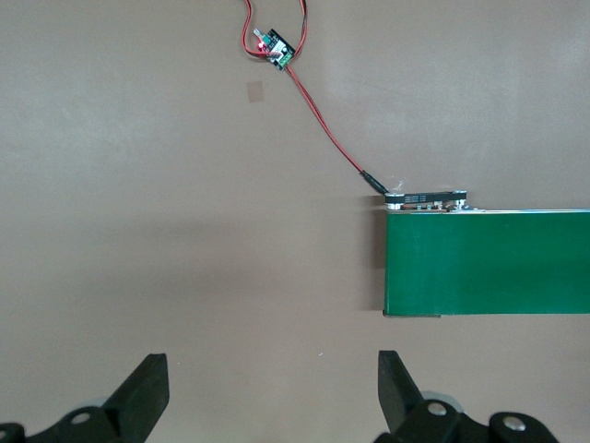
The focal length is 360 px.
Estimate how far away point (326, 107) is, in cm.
53.3
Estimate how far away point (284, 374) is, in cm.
61.7
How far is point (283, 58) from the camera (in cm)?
51.2
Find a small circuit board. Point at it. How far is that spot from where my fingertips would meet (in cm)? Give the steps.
Where the fingertips would meet: pixel (275, 360), depth ≈ 16.4 cm
Small circuit board: pixel (273, 43), depth ≈ 50.9 cm
Ahead = object depth − fingertip depth = 50.9 − 16.4 = 34.5 cm
Right of the fingertips ≈ -2.5 cm
Down from the fingertips ≈ -32.2 cm
Straight-line distance = √(ahead² + right² + down²) = √(34.5² + (-2.5)² + (-32.2)²) = 47.3 cm
